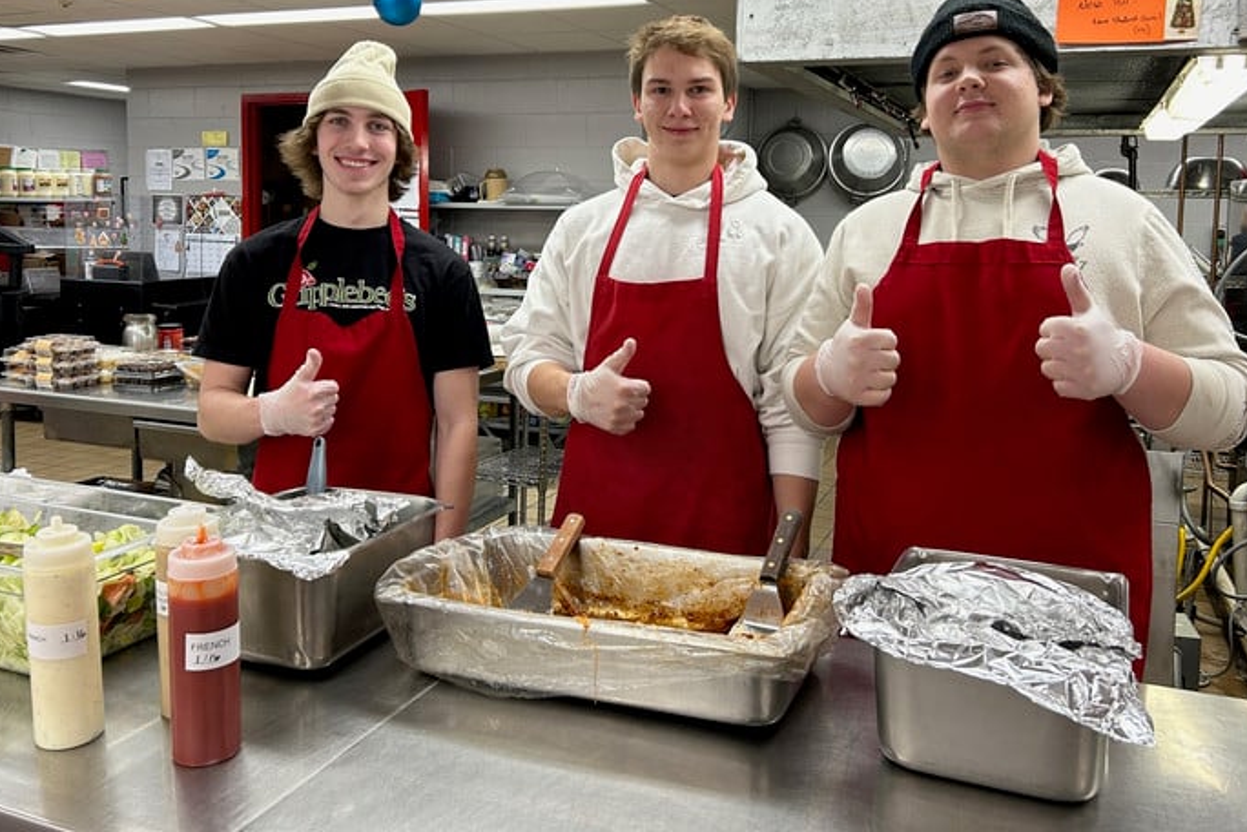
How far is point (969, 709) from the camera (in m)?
1.007
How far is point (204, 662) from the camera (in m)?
1.066
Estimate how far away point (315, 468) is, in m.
1.523
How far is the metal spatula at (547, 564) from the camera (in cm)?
136.0
